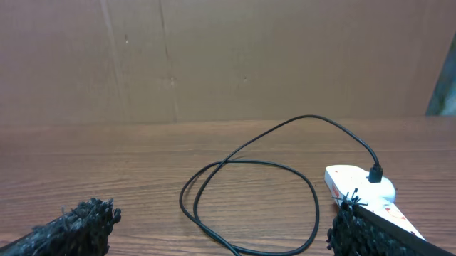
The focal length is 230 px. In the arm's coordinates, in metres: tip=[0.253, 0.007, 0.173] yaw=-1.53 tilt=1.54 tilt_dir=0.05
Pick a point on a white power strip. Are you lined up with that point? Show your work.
White power strip: at (345, 177)
Going straight down, the gripper lands: below the picture
Gap right in the picture ≈ 0.156 m
Gap up in the picture ≈ 0.184 m
Picture right, in the arm's axes = (cos(yaw), sin(yaw)) = (cos(-1.53), sin(-1.53)) = (0.041, -0.999)
Picture up, in the arm's axes = (-sin(yaw), cos(yaw)) = (0.999, 0.041)
Move = gap right * picture right + gap up * picture up = 0.156 * (0.041, -0.999) + 0.184 * (0.999, 0.041) = (0.190, -0.148) m
Goal = tip + move = (0.253, 0.007) + (0.190, -0.148) = (0.443, -0.141) m
Distance to move = sqrt(0.190^2 + (-0.148)^2) = 0.241 m
Lined up (within 0.02 m)? 0.241 >= 0.02, so no
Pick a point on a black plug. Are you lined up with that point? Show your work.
Black plug: at (375, 173)
Going straight down, the gripper lands: below the picture
Gap right in the picture ≈ 0.180 m
Gap up in the picture ≈ 0.164 m
Picture right, in the arm's axes = (cos(yaw), sin(yaw)) = (cos(-1.53), sin(-1.53)) = (0.041, -0.999)
Picture up, in the arm's axes = (-sin(yaw), cos(yaw)) = (0.999, 0.041)
Move = gap right * picture right + gap up * picture up = 0.180 * (0.041, -0.999) + 0.164 * (0.999, 0.041) = (0.171, -0.173) m
Goal = tip + move = (0.253, 0.007) + (0.171, -0.173) = (0.424, -0.166) m
Distance to move = sqrt(0.171^2 + (-0.173)^2) = 0.243 m
Lined up (within 0.02 m)? 0.243 >= 0.02, so no
